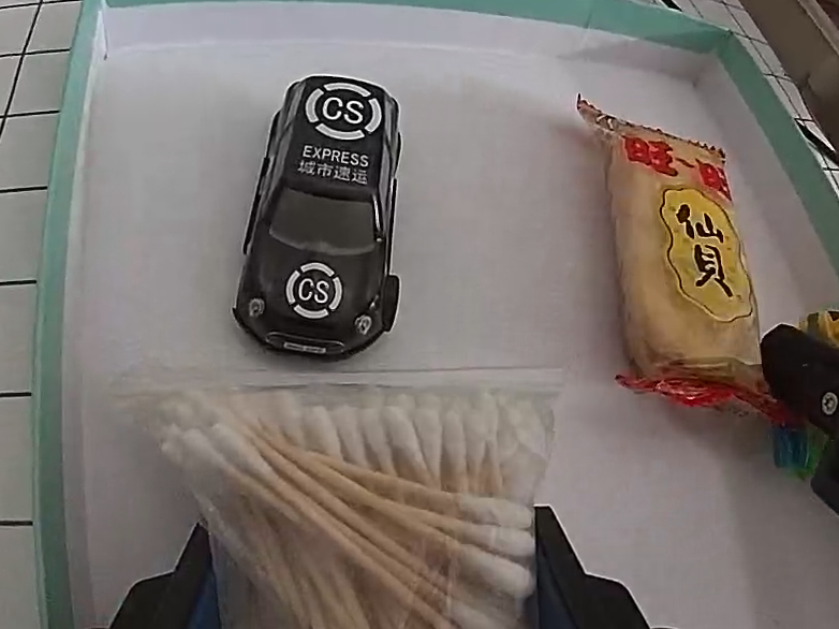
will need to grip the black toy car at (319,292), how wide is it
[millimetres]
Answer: 30 mm.
